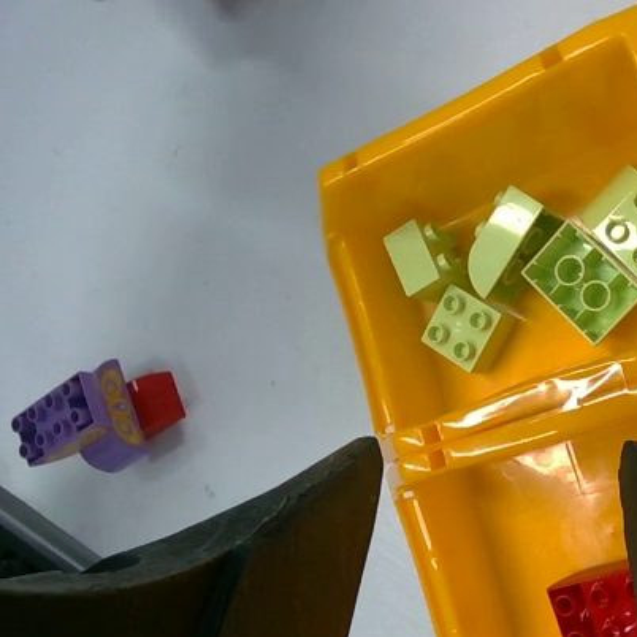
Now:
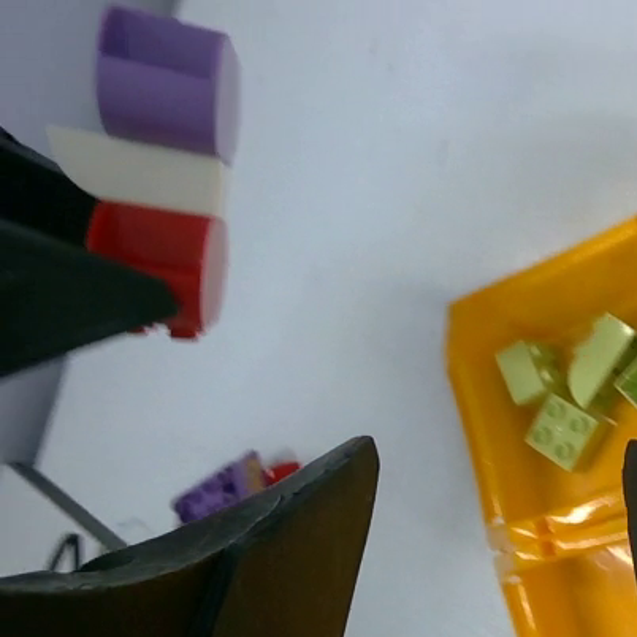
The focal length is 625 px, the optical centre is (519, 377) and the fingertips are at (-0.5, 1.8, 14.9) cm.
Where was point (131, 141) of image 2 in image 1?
out of view
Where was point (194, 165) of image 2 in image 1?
out of view
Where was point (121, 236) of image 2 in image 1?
out of view
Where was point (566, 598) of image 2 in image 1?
[468, 510]
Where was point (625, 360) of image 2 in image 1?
[532, 243]
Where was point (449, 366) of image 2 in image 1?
[329, 252]
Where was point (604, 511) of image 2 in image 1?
[504, 412]
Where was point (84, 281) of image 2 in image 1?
out of view
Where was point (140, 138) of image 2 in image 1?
out of view
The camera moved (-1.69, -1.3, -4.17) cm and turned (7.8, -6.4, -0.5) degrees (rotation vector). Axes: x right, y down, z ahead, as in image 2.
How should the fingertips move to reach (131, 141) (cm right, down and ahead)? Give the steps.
Same point in image 1: out of view, so can't triangulate
Estimated depth: about 18.4 cm
Right of the camera: about -11.6 cm
Down from the camera: about -7.1 cm
Offset = (right, down, depth) - fingertips = (-11.6, -7.1, 18.4) - (-0.5, 1.8, 14.9) = (-11.1, -8.9, 3.5) cm
If I closed now, would that point be between the fingertips? no
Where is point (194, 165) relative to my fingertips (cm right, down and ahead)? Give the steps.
Same point in image 1: out of view, so can't triangulate
Estimated depth: about 19.1 cm
Right of the camera: about -10.1 cm
Down from the camera: about -6.6 cm
Offset = (right, down, depth) - fingertips = (-10.1, -6.6, 19.1) - (-0.5, 1.8, 14.9) = (-9.6, -8.4, 4.2) cm
If I closed now, would that point be between the fingertips? no
